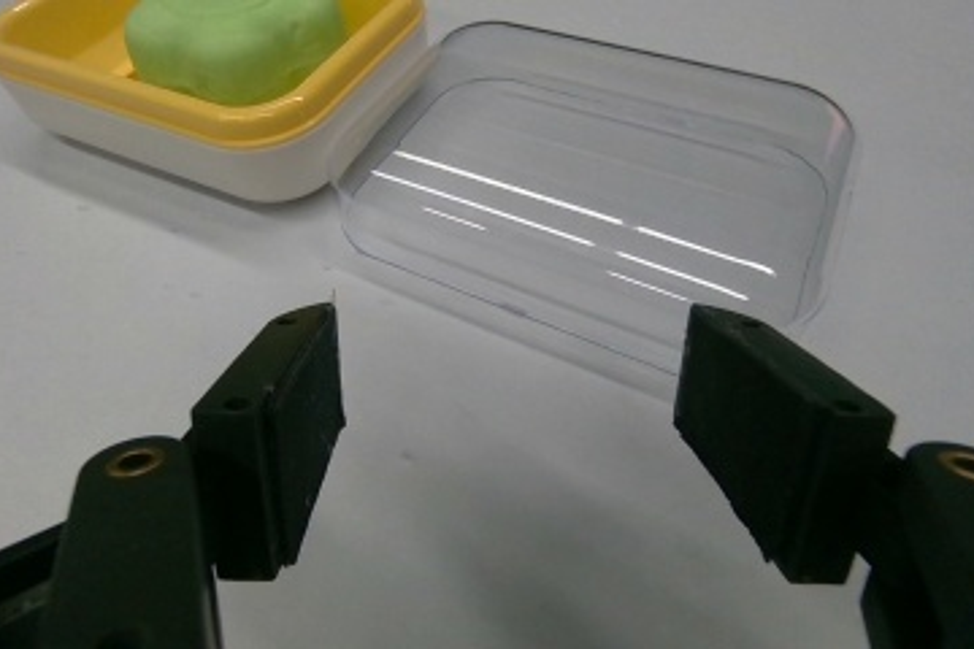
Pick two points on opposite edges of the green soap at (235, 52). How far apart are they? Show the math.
True size ≈ 5.8 cm
Opposite edges: (131, 52), (331, 52)
Size in the image = 331 − 131 = 200 px
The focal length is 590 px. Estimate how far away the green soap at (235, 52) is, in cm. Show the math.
Depth = focal length × true size / size in the image = 590 × 5.8 / 200 = 17.1 cm
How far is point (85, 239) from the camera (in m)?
0.182
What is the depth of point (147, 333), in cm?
15.9
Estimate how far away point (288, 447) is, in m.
0.073
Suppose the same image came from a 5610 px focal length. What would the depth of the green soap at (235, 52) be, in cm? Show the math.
Depth = focal length × true size / size in the image = 5610 × 5.8 / 200 = 162.7 cm
